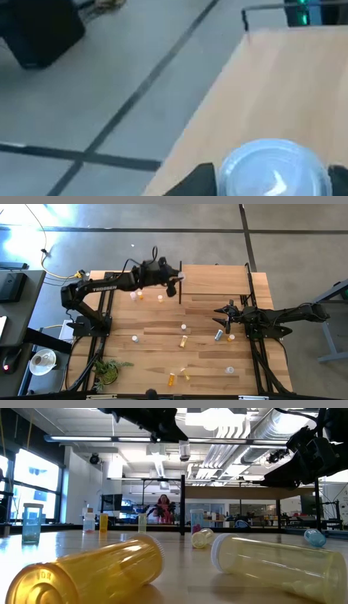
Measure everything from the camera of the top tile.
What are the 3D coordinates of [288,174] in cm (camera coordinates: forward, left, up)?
(10.0, -3.1, -2.1)

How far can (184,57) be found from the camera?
9.073 ft

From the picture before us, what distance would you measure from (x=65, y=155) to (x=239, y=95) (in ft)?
6.485

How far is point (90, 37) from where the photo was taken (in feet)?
11.862

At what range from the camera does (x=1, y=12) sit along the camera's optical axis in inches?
122.52

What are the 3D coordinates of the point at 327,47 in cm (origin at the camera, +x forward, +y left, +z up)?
(42.6, -17.8, 5.9)

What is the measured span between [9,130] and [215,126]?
99.81 inches

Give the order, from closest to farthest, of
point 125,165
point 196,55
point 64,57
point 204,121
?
point 204,121
point 125,165
point 196,55
point 64,57

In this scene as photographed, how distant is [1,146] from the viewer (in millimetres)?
2531

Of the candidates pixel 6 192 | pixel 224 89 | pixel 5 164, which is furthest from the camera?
pixel 5 164

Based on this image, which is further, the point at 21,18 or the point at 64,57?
the point at 64,57

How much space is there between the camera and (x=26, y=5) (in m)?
3.160

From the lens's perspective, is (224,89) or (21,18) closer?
(224,89)

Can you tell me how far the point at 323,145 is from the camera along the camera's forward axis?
12.09 inches

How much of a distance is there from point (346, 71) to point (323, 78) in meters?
0.025

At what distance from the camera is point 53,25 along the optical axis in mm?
3373

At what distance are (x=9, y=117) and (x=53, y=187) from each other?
3.215ft

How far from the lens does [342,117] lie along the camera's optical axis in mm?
327

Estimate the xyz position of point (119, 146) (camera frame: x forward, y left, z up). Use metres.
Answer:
(2.136, 0.282, -0.267)

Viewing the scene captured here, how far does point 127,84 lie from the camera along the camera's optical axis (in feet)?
8.839

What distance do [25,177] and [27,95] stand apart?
987 millimetres
